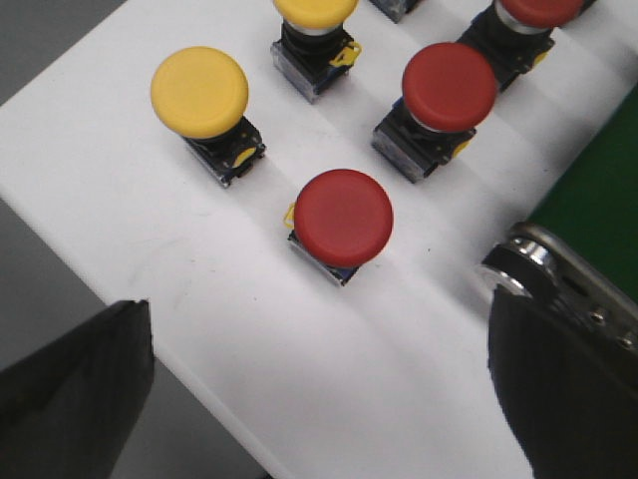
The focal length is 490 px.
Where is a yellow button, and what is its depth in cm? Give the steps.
Pixel: (197, 85)
Opposite edges: (151, 92), (247, 92)
Span in the image = 247 - 151 = 96 px
True span ~ 3.7 cm
Depth = focal length * true span / span in the image = 490 * 3.7 / 96 = 18.9 cm
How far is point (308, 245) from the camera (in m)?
0.185
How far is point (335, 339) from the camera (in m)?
0.246
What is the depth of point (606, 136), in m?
0.205
